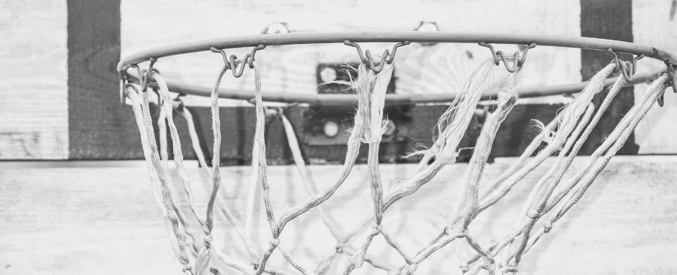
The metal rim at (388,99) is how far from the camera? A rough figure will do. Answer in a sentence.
In camera coordinates, the metal rim at (388,99) has a depth of 575 millimeters.

